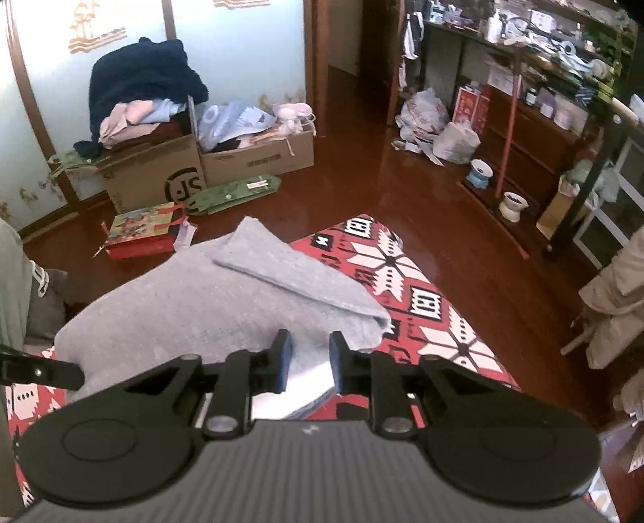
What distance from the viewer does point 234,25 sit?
0.997 m

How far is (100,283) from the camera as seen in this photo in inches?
37.16

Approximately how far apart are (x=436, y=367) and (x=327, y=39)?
1600 mm

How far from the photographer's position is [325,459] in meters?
0.046

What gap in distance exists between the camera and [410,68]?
1.448 m

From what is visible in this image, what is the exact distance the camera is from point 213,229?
110.4 cm

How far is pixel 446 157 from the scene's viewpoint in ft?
4.756

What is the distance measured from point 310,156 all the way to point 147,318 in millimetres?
1251

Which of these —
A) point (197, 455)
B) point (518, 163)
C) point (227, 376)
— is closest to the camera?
point (197, 455)

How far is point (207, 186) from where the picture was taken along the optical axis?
1169mm

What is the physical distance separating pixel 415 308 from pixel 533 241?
3.925 ft

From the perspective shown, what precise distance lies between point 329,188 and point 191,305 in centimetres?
116.6

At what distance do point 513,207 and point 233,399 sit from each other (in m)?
1.487

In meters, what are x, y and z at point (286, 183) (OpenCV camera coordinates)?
(-0.104, -0.366, 1.302)

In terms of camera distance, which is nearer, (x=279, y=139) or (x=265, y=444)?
(x=265, y=444)

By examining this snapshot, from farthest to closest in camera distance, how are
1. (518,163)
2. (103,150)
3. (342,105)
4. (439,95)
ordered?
(342,105)
(439,95)
(518,163)
(103,150)

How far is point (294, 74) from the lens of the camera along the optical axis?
131.6cm

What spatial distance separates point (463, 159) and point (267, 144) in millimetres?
1051

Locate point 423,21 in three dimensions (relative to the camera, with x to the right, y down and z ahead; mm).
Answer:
(645, -1383, 1177)

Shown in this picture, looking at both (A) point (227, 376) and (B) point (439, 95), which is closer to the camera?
(A) point (227, 376)

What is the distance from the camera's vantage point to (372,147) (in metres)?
1.540

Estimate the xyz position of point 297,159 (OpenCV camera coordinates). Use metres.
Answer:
(-0.057, -0.473, 1.288)

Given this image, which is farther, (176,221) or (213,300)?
(176,221)
